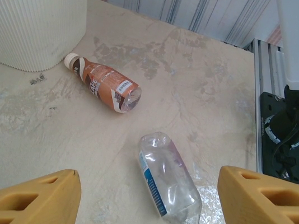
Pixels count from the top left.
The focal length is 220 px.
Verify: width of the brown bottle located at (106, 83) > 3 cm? yes
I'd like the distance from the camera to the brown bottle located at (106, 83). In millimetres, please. ~366 mm
